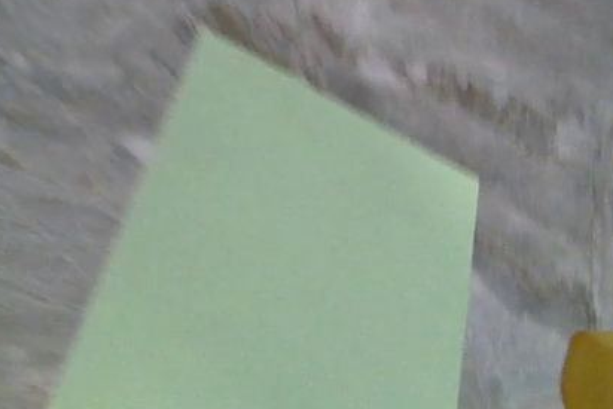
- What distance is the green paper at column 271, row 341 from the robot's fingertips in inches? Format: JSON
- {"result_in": 7.2}
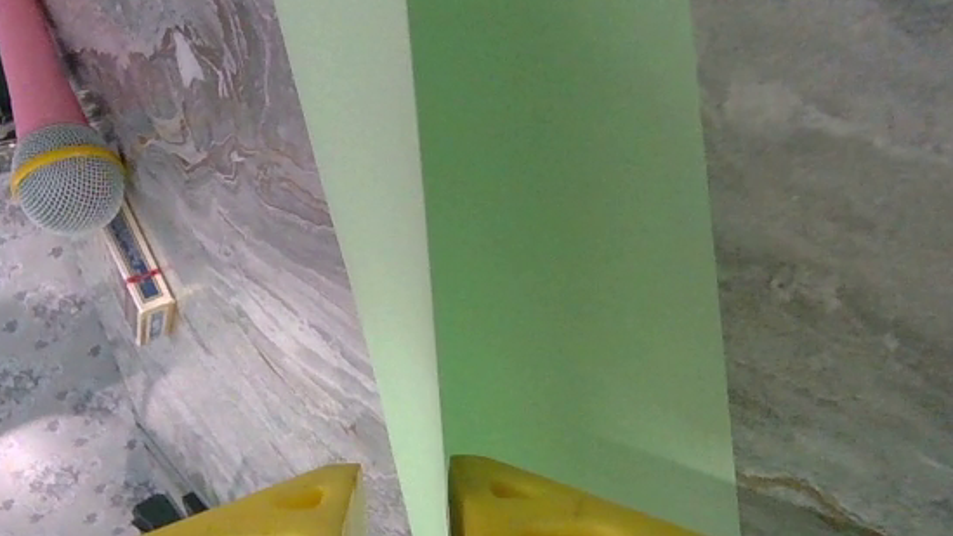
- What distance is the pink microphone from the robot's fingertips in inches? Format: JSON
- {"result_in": 11.0}
